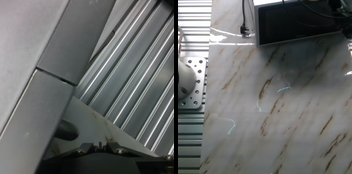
What is the distance between the camera and the point at (9,55), in cm? Return JSON. Answer: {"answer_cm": 11.4}
The point at (44,20) vs the point at (91,65), which is nearer the lens? Return JSON. Answer: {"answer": "point at (44,20)"}
What is the true 3D distance from the point at (21,141) to the point at (91,65), in cm? Return JSON. Answer: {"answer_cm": 31.0}
